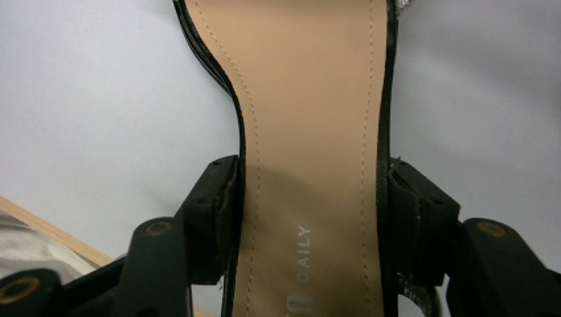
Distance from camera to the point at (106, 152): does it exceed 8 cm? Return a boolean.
true
